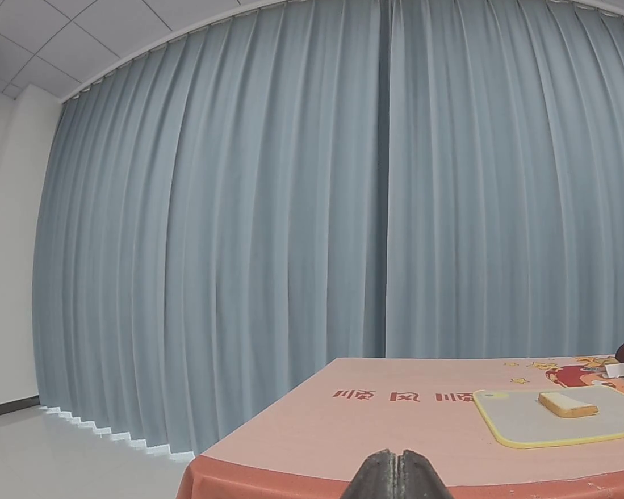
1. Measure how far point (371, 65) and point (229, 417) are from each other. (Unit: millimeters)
1997
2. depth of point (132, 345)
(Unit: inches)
65.9
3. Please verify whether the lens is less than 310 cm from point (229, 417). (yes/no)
yes
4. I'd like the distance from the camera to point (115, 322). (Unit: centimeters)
176.4
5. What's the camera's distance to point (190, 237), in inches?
64.6
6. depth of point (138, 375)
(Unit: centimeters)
163.0
